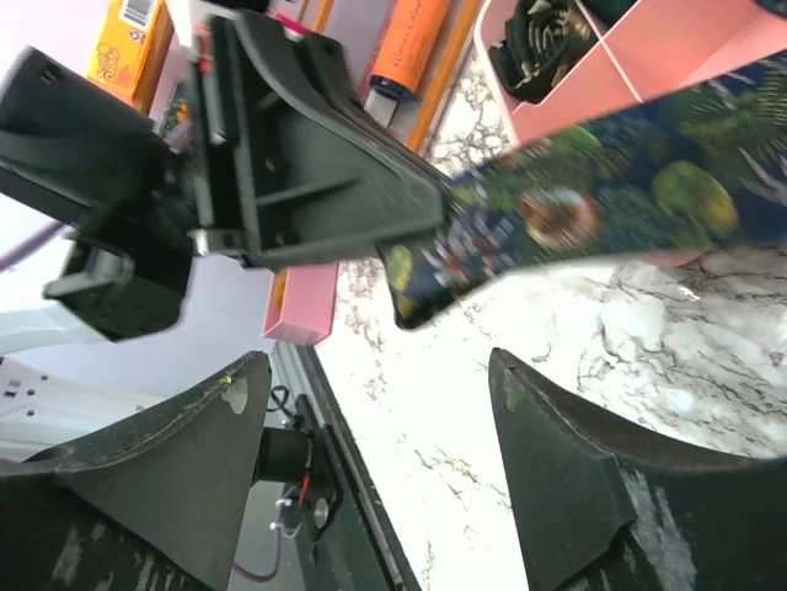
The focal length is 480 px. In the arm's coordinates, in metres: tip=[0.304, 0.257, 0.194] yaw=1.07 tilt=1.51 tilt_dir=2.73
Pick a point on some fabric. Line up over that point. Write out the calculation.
Fabric: at (684, 169)
Where the gripper would land: (689, 451)
Error right in the image ≈ 0.091 m
Error up in the image ≈ 0.018 m
Image right, in the arm's axes = (cos(yaw), sin(yaw)) = (cos(1.07), sin(1.07)) = (0.480, 0.877)
Image up, in the arm's axes = (-sin(yaw), cos(yaw)) = (-0.877, 0.480)
Move = error right × image right + error up × image up = 0.091 × (0.480, 0.877) + 0.018 × (-0.877, 0.480) = (0.028, 0.088) m
Goal = tip + move = (0.304, 0.257) + (0.028, 0.088) = (0.332, 0.345) m
Length of the move = √(0.028² + 0.088²) = 0.092 m
Already lined up (within 0.02 m)? 0.092 ≥ 0.02, so no
